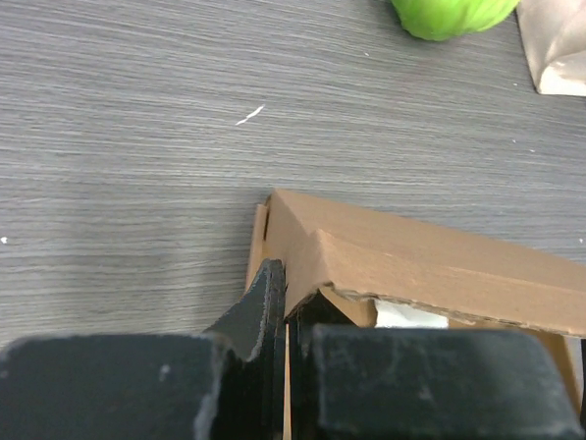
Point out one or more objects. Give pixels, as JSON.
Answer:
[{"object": "box", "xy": [441, 269]}]

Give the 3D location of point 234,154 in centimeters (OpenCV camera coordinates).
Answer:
(-3.8, -4.2, 25.1)

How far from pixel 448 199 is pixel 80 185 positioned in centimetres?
25.4

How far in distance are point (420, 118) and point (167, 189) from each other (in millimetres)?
202

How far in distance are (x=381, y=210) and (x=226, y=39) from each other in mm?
161

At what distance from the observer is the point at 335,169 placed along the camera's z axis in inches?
10.72

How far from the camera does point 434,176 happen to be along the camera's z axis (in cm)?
30.0

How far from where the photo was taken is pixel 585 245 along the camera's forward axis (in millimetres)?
339

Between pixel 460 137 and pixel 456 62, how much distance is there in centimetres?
7.0

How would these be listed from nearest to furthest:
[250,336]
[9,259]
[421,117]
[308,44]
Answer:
[250,336], [9,259], [308,44], [421,117]

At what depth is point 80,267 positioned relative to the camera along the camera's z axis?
0.209m

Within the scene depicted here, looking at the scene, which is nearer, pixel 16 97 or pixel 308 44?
pixel 16 97

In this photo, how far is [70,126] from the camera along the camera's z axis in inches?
8.74

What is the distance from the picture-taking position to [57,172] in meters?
0.215

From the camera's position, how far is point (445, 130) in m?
0.313

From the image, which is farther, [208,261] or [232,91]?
[232,91]

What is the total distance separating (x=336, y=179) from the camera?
0.271m

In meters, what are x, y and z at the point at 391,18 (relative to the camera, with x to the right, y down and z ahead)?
(0.081, -0.167, 0.319)
